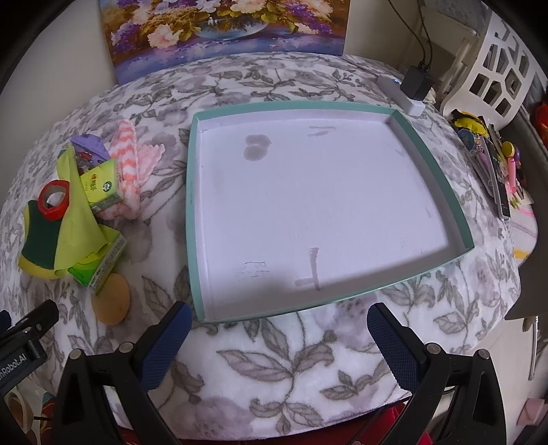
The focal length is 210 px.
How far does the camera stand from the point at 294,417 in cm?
13.0

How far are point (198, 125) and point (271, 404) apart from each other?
0.31m

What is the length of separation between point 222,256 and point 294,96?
269mm

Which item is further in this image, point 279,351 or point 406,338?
point 279,351

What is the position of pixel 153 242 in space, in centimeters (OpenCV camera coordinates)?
(-12.2, 0.1, 18.2)

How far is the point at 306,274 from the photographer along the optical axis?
17.7 cm

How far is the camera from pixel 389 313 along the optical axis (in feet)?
0.29

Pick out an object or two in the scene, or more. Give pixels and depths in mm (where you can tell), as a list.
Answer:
- flower painting (226, 30)
- shallow teal-rimmed tray (190, 191): 171 mm
- sponge (39, 240)
- black adapter (412, 90): 258 mm

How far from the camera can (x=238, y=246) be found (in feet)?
0.60

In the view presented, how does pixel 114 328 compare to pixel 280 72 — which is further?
pixel 280 72

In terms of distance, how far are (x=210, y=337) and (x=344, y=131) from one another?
28.4 cm

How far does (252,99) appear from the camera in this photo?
266 mm

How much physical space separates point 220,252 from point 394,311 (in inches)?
6.67

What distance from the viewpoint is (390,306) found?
16.9cm

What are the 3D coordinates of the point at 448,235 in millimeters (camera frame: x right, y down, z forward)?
(213, -7, 199)

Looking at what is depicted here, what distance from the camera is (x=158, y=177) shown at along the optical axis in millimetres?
209

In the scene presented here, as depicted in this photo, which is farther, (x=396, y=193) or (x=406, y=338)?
(x=396, y=193)

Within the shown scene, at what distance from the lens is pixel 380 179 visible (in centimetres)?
21.9
